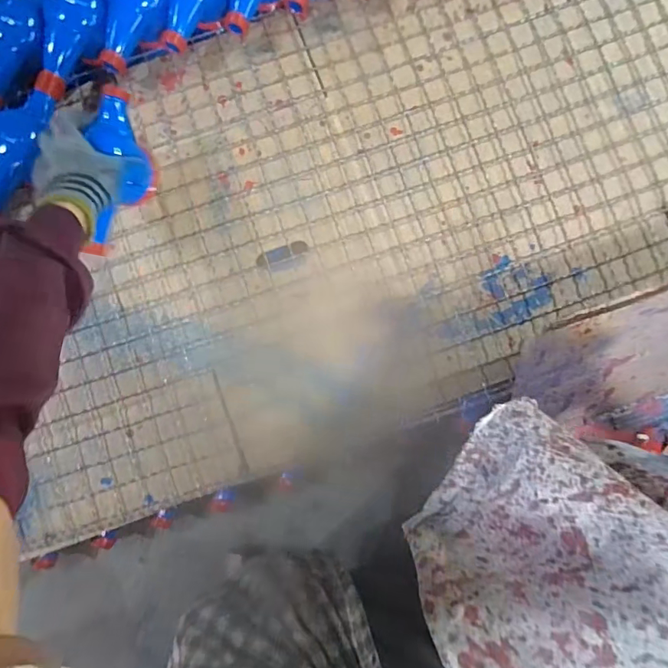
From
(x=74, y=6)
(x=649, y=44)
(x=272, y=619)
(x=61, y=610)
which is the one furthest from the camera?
(x=61, y=610)

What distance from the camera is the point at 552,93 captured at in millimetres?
603

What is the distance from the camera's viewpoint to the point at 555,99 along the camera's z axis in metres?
0.604

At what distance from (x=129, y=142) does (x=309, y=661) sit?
532 mm

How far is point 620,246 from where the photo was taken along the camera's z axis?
0.612 metres

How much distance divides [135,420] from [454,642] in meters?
0.449

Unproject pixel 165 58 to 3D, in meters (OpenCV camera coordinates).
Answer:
(-0.240, -0.392, 0.599)

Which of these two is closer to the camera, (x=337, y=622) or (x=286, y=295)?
(x=337, y=622)

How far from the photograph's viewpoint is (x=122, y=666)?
0.707 meters

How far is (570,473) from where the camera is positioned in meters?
0.345

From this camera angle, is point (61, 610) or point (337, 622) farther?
point (61, 610)

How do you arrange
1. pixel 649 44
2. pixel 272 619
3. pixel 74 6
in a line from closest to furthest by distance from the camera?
pixel 272 619 → pixel 74 6 → pixel 649 44

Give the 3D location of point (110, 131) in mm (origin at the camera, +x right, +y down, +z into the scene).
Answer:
(-254, -232, 486)

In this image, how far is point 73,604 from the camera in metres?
0.696

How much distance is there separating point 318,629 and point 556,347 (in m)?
0.368

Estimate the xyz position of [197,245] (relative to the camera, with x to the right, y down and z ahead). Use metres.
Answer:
(-0.186, -0.122, 0.600)

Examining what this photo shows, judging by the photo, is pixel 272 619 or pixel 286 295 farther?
pixel 286 295

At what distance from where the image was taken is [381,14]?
60.0 cm

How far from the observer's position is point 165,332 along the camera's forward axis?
602 mm

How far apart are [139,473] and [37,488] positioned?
0.138 meters

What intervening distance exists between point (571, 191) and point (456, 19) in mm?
285

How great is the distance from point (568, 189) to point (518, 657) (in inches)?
20.99

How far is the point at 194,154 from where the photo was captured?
0.597 m
